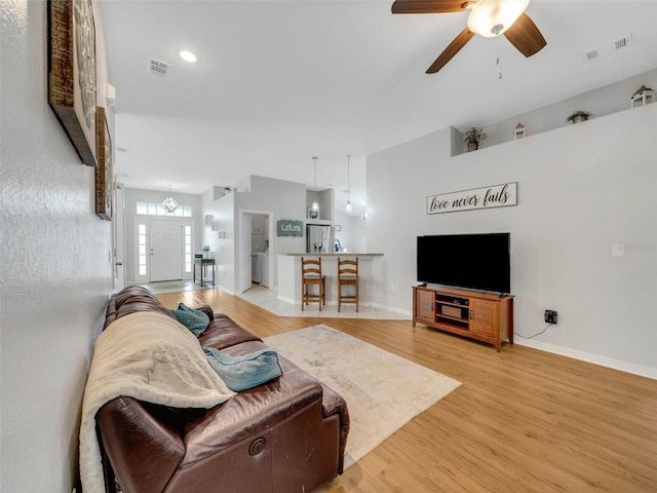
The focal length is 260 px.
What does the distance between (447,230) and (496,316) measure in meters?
1.37

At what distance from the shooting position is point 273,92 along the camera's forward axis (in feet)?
9.68

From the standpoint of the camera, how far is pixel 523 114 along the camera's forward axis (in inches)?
136

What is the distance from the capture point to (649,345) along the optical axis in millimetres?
2391

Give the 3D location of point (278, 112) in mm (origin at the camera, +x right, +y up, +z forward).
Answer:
(-641, 1725, 3371)

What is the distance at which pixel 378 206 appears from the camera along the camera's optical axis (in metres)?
4.82

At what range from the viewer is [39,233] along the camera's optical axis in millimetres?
588

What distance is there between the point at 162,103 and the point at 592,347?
17.9 feet

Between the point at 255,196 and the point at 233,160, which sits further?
the point at 255,196

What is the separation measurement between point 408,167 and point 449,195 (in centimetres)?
89

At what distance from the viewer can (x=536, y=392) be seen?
2.15m

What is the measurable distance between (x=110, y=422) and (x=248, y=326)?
3.23m

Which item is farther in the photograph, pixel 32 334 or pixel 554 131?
pixel 554 131

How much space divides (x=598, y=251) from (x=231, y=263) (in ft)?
20.8

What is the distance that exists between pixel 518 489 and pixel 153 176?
7699 mm

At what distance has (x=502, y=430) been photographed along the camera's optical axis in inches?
67.8

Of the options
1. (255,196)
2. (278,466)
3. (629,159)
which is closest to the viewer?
(278,466)

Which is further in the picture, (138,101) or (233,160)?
(233,160)

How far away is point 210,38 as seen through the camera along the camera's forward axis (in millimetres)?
2180

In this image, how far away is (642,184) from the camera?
244 centimetres

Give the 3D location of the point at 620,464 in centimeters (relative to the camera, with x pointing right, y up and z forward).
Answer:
(165, -123, 148)

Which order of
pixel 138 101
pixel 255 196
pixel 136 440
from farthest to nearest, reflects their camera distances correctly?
pixel 255 196
pixel 138 101
pixel 136 440

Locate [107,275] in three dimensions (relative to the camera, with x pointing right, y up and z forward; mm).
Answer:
(-1797, -238, 2127)
